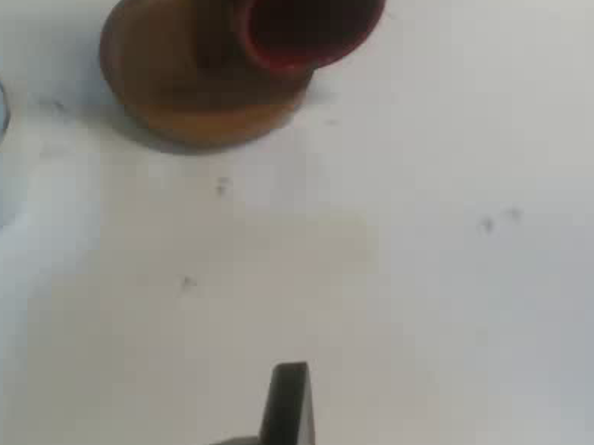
Input: Looking at this photo, what's the depth of pixel column 561, row 202?
Output: About 62.2 cm
Input: So which is further, pixel column 449, row 74 or pixel column 499, row 314?
Output: Pixel column 449, row 74
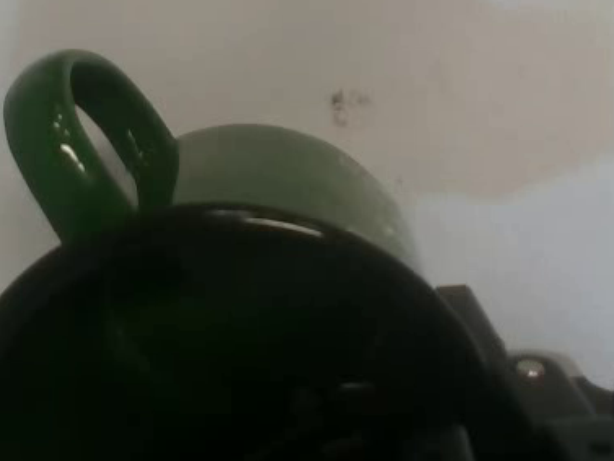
Input: Looking at this photo, what's the depth of pixel column 499, row 93?
Output: About 25.0 cm
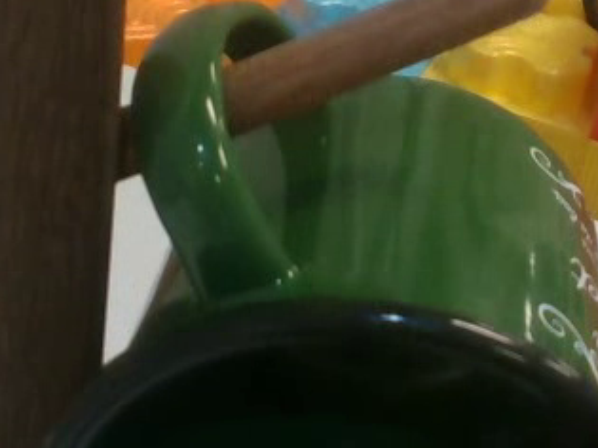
Input: Looking at this photo, what's the depth of pixel column 435, row 69?
Output: About 95.7 cm
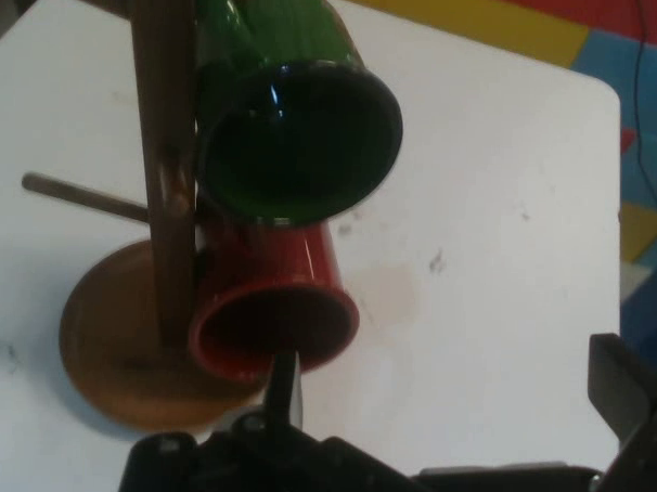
Input: Looking at this photo, what's the depth of pixel column 428, row 102?
Output: About 65.7 cm
